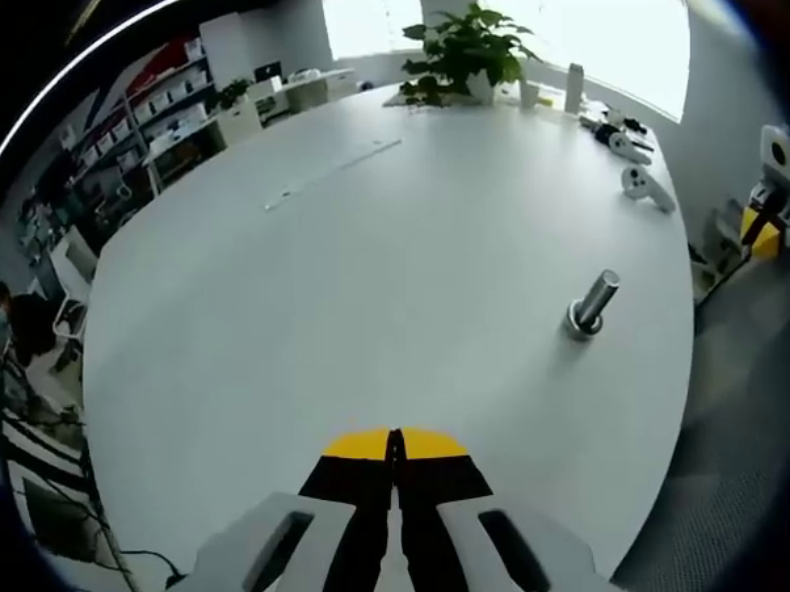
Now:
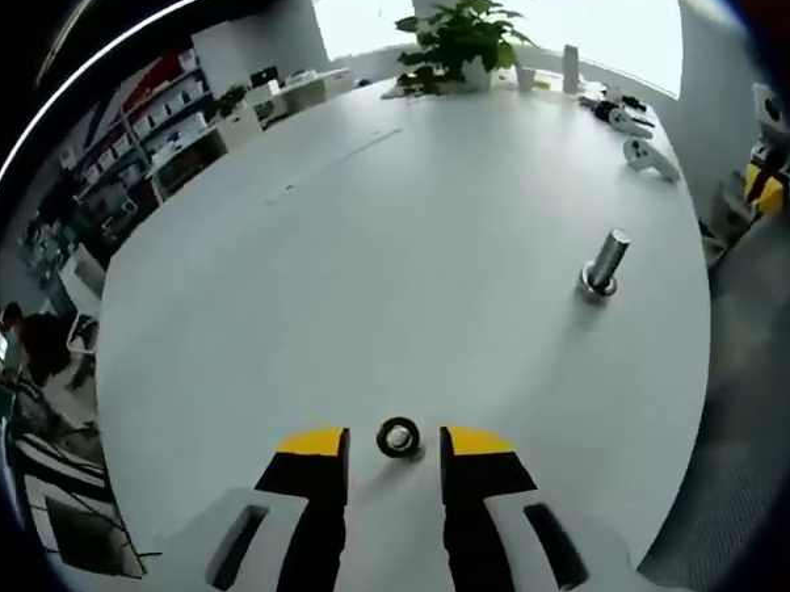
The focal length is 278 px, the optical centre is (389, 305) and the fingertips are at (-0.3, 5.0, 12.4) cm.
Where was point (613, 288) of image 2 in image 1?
[599, 326]
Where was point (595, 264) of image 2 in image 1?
[582, 302]
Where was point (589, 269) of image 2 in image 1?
[577, 306]
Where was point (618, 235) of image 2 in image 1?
[608, 278]
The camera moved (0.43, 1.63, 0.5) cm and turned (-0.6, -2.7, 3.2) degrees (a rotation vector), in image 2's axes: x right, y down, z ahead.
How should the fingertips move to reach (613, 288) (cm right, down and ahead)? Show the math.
In image 1: (599, 326)
Lens distortion: too large to triangulate
Depth by eye: about 17.7 cm
Right of the camera: about 18.8 cm
Down from the camera: about -1.4 cm
Offset = (right, down, depth) - fingertips = (18.8, -1.4, 17.7) - (-0.3, 5.0, 12.4) = (19.1, -6.4, 5.3) cm
Is that point where the fingertips would close? no
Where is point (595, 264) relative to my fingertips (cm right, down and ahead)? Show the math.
In image 1: (582, 302)
Lens distortion: too large to triangulate
Depth by eye: about 17.5 cm
Right of the camera: about 16.3 cm
Down from the camera: about -3.2 cm
Offset = (right, down, depth) - fingertips = (16.3, -3.2, 17.5) - (-0.3, 5.0, 12.4) = (16.6, -8.2, 5.1) cm
Is that point where the fingertips would close? no
